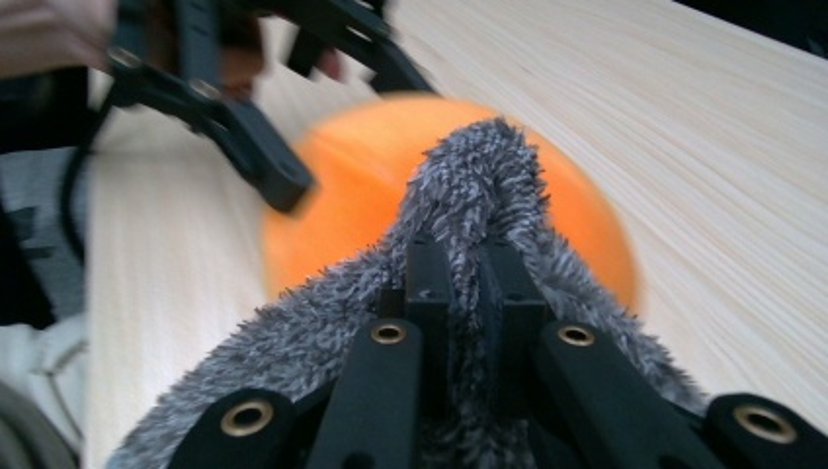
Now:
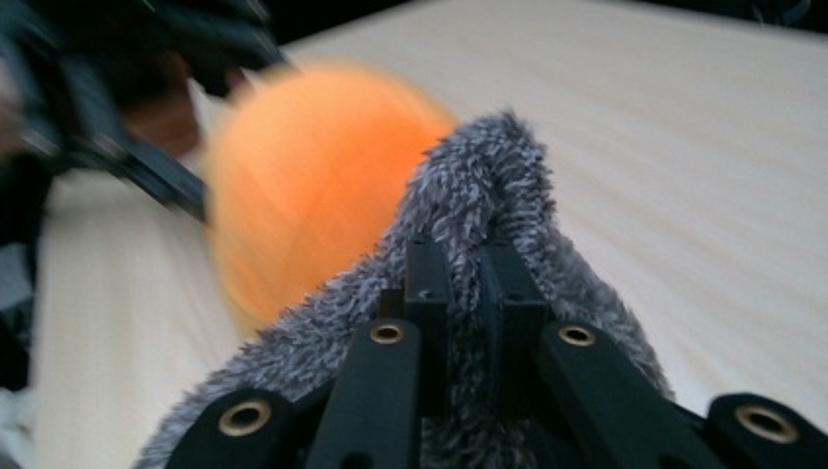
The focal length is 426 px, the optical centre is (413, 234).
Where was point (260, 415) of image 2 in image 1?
on the gripper
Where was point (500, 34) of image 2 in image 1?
[586, 31]
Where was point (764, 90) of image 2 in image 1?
out of view
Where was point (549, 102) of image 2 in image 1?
[644, 121]
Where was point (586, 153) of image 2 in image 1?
[687, 188]
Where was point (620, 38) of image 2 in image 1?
[717, 60]
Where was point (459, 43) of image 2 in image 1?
[542, 34]
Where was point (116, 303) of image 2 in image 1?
[174, 271]
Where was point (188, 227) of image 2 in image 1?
[251, 195]
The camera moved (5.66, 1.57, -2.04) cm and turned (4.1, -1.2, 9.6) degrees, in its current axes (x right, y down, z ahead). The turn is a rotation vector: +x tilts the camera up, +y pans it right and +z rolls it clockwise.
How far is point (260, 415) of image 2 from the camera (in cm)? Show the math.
In image 1: it moves with the camera, so can't triangulate
Depth: about 5.5 cm
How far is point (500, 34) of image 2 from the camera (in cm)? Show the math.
In image 1: (586, 31)
Lens distortion: small
With the camera's turn undone = (586, 31) rotated by (-4.1, 1.2, -9.6) degrees = (558, 40)
Disparity in x = 558 - 500 = 58 px
Pixels from centre = 558 - 413 = 145 px
Depth = (focal length * move right - pixels from centre * move ahead) / disparity = (426 * 5.66 - 145 * (-2.04)) / 58 = (2411.16 - (-295.8)) / 58 = 2706.96 / 58 = 46.7 cm
